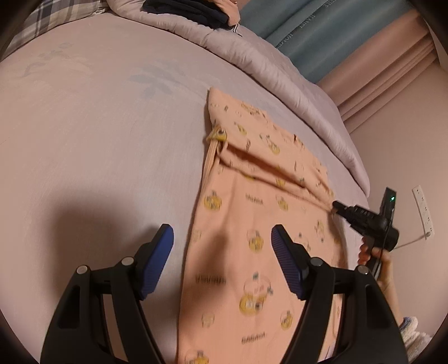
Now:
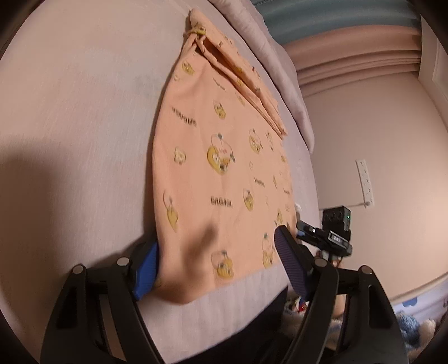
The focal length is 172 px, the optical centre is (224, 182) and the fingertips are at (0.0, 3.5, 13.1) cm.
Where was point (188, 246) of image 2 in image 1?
out of view
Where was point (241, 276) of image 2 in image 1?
out of view
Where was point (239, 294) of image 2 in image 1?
out of view
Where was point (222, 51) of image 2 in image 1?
[251, 154]
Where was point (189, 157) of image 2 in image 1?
[219, 315]
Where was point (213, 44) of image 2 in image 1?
[239, 149]
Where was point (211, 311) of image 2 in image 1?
out of view
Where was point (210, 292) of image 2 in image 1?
out of view
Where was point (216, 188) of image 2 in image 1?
[248, 329]
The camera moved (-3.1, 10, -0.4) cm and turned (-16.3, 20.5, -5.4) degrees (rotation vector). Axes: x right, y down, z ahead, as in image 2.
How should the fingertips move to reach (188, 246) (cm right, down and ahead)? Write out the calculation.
In image 1: out of view, so can't triangulate
Depth by eye ~ 11.6 cm
Right of the camera ~ -2.6 cm
Down from the camera ~ 4.7 cm
Offset = (right, down, depth) - fingertips = (-2.6, 4.7, 11.6) - (0.0, 3.5, 13.1) = (-2.6, 1.2, -1.5) cm
Between the fingers? maybe
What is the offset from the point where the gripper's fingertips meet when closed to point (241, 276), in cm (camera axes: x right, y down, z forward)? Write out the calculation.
In image 1: out of view, so can't triangulate
Depth by eye ~ 16.0 cm
Right of the camera ~ 1.7 cm
Down from the camera ~ 9.9 cm
Offset = (right, down, depth) - fingertips = (1.7, 9.9, 16.0) - (0.0, 3.5, 13.1) = (1.7, 6.4, 2.9) cm
Between the fingers? no
